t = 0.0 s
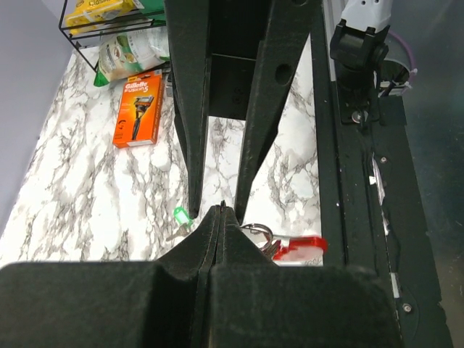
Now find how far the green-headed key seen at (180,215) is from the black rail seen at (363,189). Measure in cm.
34.2 cm
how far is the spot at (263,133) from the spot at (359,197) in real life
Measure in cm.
41.0 cm
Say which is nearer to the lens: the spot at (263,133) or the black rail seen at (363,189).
the spot at (263,133)
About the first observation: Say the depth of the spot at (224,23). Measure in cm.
14.0 cm
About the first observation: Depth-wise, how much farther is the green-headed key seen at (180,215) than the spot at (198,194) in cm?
41.0 cm
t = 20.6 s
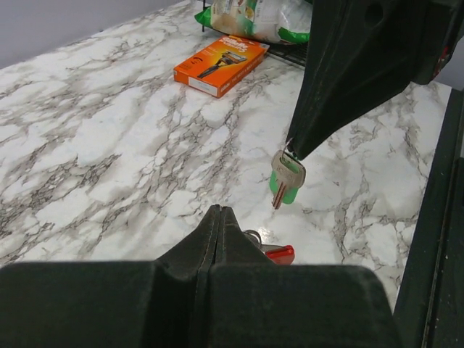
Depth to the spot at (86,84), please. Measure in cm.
49.6 cm
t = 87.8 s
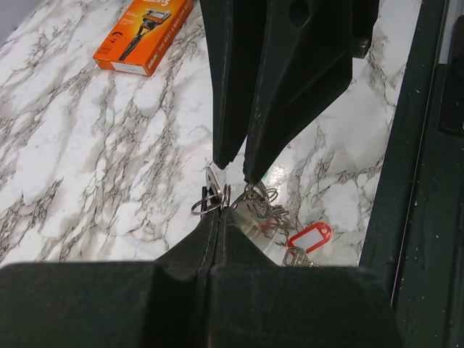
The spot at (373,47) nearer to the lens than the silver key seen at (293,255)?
no
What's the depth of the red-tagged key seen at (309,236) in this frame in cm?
29.6 cm
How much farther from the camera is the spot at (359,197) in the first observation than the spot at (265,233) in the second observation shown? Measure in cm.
16.2 cm
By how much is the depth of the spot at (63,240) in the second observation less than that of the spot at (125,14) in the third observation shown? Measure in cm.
18.1 cm
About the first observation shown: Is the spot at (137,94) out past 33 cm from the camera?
yes
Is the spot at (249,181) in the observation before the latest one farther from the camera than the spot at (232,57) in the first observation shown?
yes
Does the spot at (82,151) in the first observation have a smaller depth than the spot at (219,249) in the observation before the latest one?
no
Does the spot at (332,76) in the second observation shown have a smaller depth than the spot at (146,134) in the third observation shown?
yes
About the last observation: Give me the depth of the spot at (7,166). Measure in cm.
40.5 cm
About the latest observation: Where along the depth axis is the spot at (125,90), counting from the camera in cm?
43.5 cm
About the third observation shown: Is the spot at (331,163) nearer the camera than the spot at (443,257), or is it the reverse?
the spot at (443,257)
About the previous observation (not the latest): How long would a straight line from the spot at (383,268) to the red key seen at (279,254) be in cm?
18.4 cm
